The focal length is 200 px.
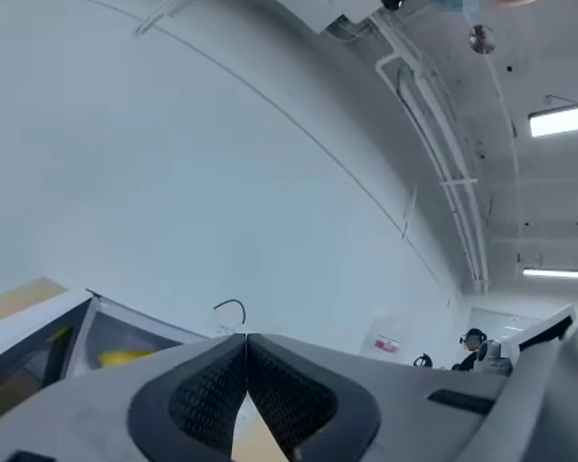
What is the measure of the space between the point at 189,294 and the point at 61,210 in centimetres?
63.5

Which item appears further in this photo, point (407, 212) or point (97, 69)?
point (407, 212)

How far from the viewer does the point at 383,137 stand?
1.85 meters

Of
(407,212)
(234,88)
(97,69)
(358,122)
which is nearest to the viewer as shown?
(97,69)

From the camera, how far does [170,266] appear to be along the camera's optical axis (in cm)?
74.2

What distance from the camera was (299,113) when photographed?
1.21 m

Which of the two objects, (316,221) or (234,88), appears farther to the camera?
(316,221)

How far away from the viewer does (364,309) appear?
5.168ft

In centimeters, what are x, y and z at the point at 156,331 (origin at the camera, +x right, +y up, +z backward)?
(-21.8, -17.5, -27.9)

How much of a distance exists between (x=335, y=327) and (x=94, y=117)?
1803 mm

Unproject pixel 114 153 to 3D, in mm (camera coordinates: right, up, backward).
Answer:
(-677, 322, -599)

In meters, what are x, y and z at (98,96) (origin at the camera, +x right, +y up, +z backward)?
(-0.766, 0.593, -0.534)

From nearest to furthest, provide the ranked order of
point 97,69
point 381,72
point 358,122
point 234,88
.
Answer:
point 97,69 → point 234,88 → point 381,72 → point 358,122

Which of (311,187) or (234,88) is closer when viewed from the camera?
(234,88)

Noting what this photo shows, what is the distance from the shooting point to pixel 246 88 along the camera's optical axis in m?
0.98

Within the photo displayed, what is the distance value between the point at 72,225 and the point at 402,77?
212.1 cm

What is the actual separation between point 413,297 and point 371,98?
2.13 metres

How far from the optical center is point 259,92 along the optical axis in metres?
1.03

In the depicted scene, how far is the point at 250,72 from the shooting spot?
100.1 cm

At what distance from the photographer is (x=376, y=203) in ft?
5.51

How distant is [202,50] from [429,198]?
2831 mm

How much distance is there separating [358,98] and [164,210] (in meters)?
1.83

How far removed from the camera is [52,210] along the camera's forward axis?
0.45 metres
